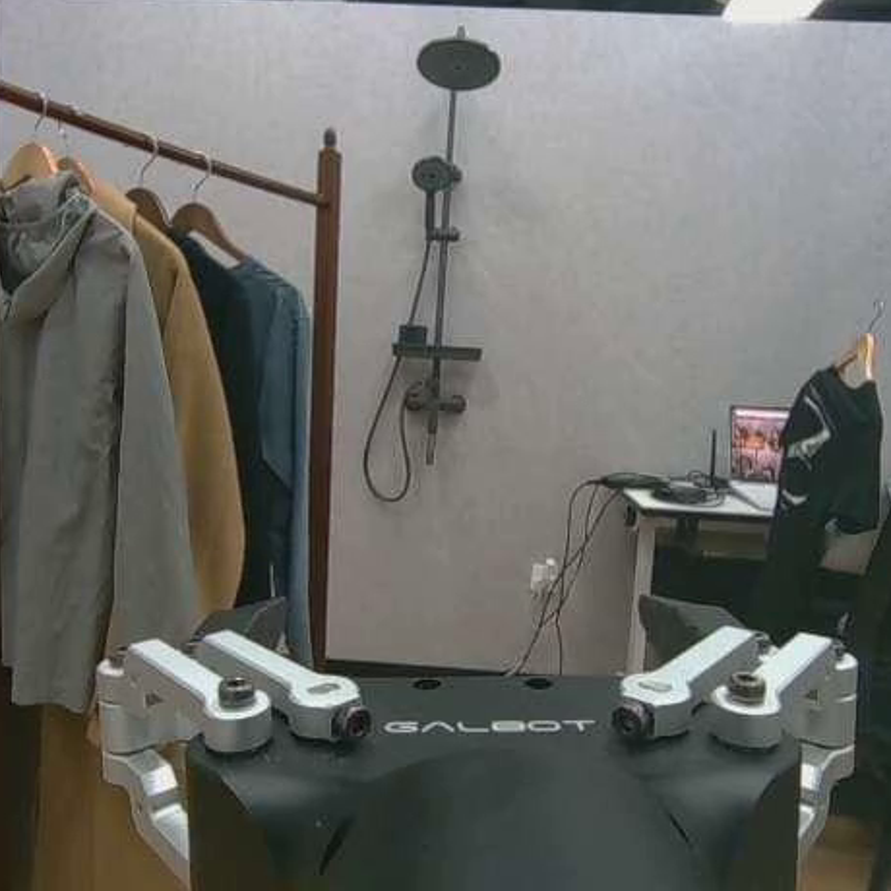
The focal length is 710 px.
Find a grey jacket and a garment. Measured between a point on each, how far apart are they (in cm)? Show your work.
Grey jacket: pixel (97, 566), depth ≈ 84.4 cm
Garment: pixel (833, 430), depth ≈ 131.6 cm
Difference across the image ≈ 118.6 cm
Depth difference = 131.6 − 84.4 = 47.2 cm
Straight-line distance = √(difference across the image² + depth difference²) = √(118.6² + 47.2²) = 127.6 cm
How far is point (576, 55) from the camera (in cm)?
206.4
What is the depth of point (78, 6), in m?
2.052
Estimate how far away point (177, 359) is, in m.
0.874
